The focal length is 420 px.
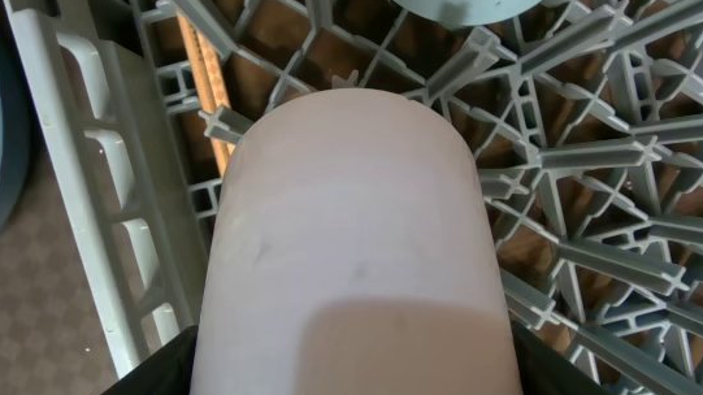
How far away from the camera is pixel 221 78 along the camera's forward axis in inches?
8.92

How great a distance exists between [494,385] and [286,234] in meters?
0.044

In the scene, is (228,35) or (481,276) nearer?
(481,276)

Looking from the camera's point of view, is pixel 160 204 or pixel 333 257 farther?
pixel 160 204

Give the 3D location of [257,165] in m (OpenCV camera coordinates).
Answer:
(-0.020, -0.007, 0.089)

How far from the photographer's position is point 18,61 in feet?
0.789

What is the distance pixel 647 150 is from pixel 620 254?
0.190 ft

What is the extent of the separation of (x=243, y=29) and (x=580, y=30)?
0.556 ft

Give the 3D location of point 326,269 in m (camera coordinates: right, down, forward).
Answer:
(-0.004, 0.012, 0.071)

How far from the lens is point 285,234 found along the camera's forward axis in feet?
0.248

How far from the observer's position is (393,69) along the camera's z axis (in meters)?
0.231

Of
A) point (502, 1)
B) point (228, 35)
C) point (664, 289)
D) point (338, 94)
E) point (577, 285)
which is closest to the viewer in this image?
point (338, 94)

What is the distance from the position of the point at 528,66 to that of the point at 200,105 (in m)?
0.180

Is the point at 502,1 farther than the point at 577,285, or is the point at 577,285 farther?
the point at 577,285

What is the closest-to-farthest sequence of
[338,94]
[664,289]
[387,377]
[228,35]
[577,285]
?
[387,377] → [338,94] → [664,289] → [228,35] → [577,285]

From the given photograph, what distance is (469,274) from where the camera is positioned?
7.8cm

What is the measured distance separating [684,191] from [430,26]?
169mm

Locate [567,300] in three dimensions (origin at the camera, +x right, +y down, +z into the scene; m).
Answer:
(0.125, 0.060, 0.244)

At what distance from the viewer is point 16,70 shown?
0.218m

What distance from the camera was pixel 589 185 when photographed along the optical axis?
0.784 feet

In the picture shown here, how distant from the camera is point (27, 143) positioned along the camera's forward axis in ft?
0.740

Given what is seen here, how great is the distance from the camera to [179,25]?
223 mm

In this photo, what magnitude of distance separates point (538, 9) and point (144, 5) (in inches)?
8.58
